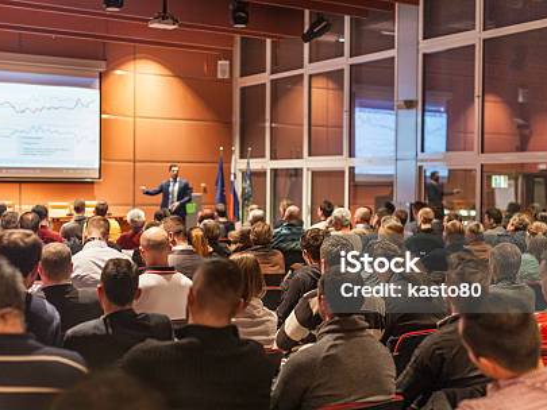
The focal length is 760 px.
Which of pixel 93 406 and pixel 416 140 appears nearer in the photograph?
pixel 93 406

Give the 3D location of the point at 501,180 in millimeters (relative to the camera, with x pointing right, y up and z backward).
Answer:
(2770, 303, -9349)

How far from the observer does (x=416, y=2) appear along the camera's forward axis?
10.2 metres

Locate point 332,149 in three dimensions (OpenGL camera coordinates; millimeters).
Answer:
(924, 873, -11910)

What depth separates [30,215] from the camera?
5.89 meters

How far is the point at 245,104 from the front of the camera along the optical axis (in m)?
13.5

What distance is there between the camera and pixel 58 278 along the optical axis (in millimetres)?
3182

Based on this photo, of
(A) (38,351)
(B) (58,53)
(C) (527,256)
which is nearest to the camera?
(A) (38,351)

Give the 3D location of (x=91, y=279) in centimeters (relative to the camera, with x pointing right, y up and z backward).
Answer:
(-103, -42, -429)

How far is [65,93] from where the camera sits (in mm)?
11687

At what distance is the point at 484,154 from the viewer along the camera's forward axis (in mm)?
9507

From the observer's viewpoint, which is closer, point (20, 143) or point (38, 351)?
point (38, 351)

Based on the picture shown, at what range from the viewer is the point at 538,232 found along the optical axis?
545 centimetres

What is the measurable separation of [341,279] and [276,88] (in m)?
10.4

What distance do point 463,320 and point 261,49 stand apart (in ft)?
37.9

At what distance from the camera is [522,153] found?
903 cm

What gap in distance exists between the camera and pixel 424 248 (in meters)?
4.34

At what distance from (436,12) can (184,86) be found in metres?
4.60

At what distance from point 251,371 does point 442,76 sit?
8575mm

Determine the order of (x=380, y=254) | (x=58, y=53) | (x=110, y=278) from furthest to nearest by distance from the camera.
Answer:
(x=58, y=53), (x=380, y=254), (x=110, y=278)

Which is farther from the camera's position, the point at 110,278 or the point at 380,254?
the point at 380,254

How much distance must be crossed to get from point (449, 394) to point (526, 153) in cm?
695

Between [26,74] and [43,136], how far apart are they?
0.96 meters
